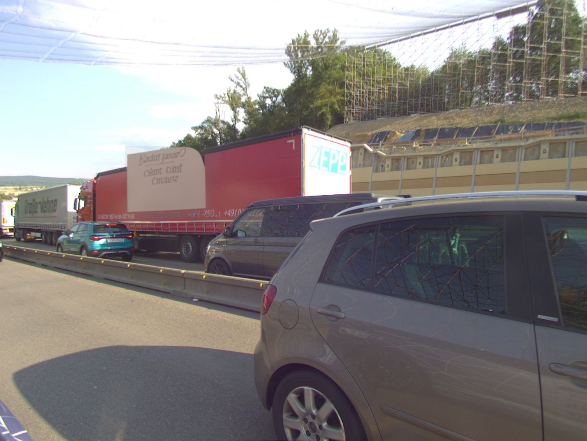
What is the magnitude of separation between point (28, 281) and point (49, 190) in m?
18.9

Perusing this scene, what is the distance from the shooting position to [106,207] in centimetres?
1773

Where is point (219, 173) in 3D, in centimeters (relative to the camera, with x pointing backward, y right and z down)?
(-1220, -247, -153)

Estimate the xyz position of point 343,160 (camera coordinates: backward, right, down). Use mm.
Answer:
(-11551, 1575, -1846)

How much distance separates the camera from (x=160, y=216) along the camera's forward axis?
570 inches

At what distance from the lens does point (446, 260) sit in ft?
8.34

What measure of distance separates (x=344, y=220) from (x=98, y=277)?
31.4ft

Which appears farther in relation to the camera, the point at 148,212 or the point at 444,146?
the point at 444,146

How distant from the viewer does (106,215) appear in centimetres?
1766

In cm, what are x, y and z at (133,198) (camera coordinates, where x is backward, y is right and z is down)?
(-1595, -709, -96)

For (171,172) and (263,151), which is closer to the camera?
(263,151)

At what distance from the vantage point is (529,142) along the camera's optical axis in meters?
45.7

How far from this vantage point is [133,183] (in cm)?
1604

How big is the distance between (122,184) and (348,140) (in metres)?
10.9

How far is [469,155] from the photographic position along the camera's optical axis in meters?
50.8

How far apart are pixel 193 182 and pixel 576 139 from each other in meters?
47.9

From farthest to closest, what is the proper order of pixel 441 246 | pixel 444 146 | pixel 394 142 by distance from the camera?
pixel 394 142 > pixel 444 146 > pixel 441 246

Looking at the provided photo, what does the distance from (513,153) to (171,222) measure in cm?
4769

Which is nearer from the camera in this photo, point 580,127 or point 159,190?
point 159,190

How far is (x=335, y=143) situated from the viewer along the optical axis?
1115 cm

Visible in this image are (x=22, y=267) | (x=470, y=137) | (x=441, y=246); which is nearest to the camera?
(x=441, y=246)

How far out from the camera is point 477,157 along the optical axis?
49.6 m

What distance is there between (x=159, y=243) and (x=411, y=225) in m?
13.9
